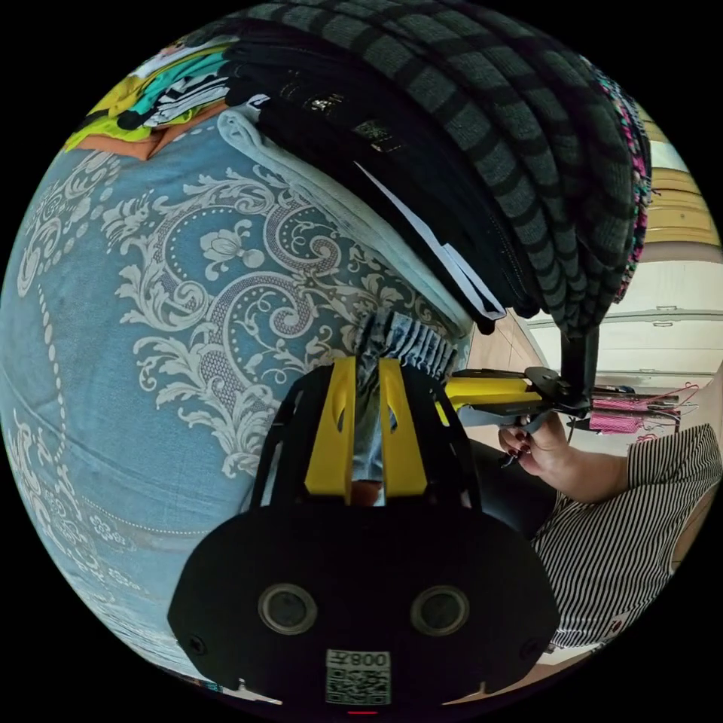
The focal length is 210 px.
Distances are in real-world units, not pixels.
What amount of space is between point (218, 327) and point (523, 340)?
2491 mm

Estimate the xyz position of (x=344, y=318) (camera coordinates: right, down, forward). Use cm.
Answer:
(-2.1, -5.0, 20.9)

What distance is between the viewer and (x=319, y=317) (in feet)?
0.647

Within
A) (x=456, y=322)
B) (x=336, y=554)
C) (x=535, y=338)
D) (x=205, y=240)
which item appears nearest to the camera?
(x=336, y=554)

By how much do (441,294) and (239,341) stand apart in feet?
0.690

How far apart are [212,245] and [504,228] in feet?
0.810

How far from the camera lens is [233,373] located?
0.527ft

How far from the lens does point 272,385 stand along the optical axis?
178 mm

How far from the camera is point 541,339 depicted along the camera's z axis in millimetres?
1760

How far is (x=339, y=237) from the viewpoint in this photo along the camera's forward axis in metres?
0.203

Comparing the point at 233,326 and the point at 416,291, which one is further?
the point at 416,291

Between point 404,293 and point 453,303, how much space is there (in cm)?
6.0

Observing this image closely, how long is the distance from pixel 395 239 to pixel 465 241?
0.067 meters

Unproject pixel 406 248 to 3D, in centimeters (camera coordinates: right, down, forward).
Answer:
(4.1, -12.0, 18.9)

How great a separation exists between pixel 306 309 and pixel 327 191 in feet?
0.371

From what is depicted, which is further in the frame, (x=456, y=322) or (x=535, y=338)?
(x=535, y=338)

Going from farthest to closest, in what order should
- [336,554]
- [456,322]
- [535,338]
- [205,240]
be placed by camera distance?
[535,338] → [456,322] → [205,240] → [336,554]

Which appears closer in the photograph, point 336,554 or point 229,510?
point 336,554

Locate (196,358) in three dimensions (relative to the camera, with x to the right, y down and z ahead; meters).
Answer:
(-0.141, -0.009, 0.144)

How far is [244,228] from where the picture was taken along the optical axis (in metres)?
0.155

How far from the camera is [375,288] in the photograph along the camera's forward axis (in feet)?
0.740

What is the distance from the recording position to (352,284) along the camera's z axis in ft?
0.698

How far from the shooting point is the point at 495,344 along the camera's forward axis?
4.885 feet
